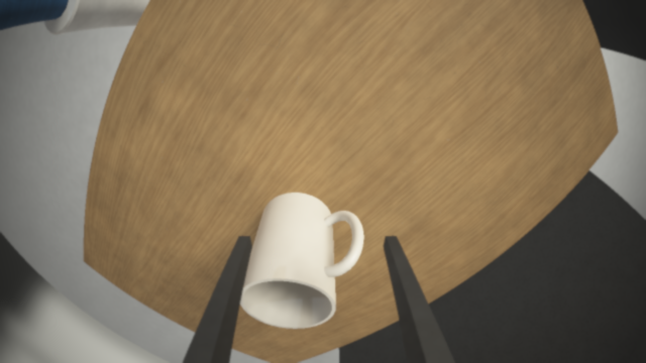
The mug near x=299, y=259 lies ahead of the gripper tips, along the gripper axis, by 3.5cm.
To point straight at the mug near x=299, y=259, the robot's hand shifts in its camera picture down.
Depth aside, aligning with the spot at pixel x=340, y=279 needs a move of 3.0cm to the right and 20.1cm down.
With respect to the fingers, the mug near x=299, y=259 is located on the left.
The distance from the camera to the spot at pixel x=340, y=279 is 35.2cm.
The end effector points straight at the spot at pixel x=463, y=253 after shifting 21.2cm to the right and 15.9cm down.
